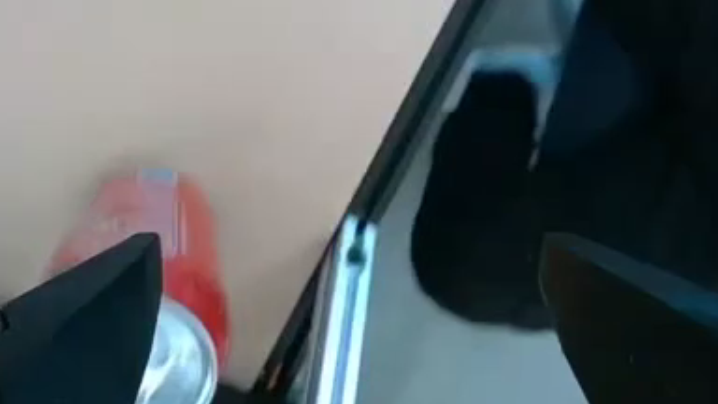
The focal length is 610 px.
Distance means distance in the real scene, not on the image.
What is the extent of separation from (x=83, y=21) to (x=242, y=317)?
0.18 metres

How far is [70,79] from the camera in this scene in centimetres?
26.3

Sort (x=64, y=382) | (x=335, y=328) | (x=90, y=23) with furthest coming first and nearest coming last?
1. (x=335, y=328)
2. (x=90, y=23)
3. (x=64, y=382)

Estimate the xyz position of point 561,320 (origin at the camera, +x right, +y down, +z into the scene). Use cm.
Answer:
(3.3, 1.9, 10.5)

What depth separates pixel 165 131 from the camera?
288 millimetres

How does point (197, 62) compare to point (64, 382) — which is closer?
point (64, 382)

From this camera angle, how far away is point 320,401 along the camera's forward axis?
0.29m

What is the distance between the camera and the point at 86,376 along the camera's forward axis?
0.07 m

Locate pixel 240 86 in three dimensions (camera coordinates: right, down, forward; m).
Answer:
(-0.059, -0.057, 0.290)

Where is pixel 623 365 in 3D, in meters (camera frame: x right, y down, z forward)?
(0.037, 0.023, 0.090)

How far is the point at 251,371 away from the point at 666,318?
0.31 m

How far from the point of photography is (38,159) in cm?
27.3

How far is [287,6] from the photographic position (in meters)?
0.28

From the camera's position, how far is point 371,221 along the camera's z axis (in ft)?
1.10

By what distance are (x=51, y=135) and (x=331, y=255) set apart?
155 mm

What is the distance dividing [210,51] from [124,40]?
0.131 ft

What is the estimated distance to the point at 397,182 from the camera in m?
0.34

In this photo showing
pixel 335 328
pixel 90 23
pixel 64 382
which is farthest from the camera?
pixel 335 328

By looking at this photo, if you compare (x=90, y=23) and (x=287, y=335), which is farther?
(x=287, y=335)

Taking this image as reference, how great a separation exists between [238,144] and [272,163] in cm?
2.1

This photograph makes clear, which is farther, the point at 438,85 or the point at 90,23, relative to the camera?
the point at 438,85

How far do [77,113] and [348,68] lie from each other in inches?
5.28

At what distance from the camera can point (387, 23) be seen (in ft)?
0.99
